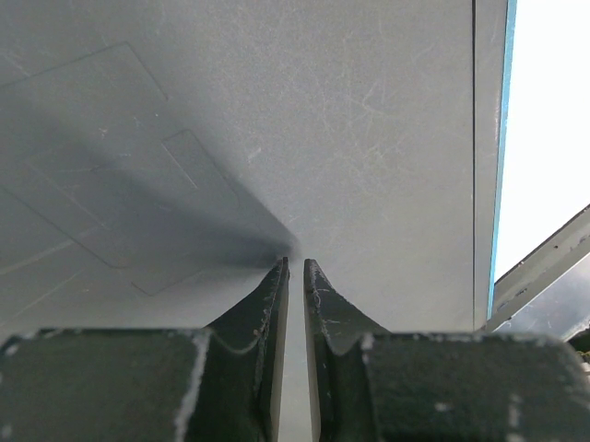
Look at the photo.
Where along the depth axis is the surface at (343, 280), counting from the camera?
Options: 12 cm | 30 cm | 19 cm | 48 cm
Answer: 19 cm
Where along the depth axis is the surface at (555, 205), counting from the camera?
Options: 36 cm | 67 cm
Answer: 36 cm
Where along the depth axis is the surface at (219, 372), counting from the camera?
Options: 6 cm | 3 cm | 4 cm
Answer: 4 cm
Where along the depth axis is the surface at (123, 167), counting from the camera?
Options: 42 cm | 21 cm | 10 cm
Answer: 10 cm
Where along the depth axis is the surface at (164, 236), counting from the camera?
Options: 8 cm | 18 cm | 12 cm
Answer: 12 cm
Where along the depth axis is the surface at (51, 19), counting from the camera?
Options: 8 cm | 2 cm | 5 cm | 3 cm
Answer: 8 cm
